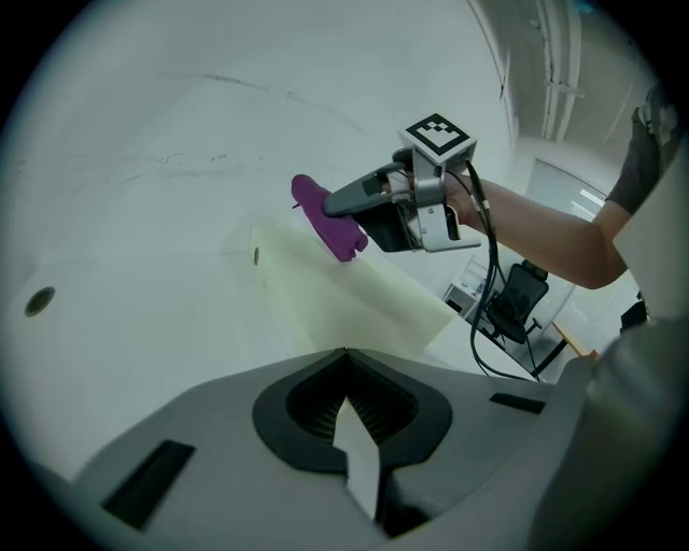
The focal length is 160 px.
Pixel column 360, row 154 has a depth from the camera of 33.2 centimeters.
In camera coordinates, the cloth at column 329, row 221 has a depth of 19.9 centimeters.
Of pixel column 238, row 191 and pixel column 486, row 231, the more distant from the viewpoint is pixel column 238, row 191.
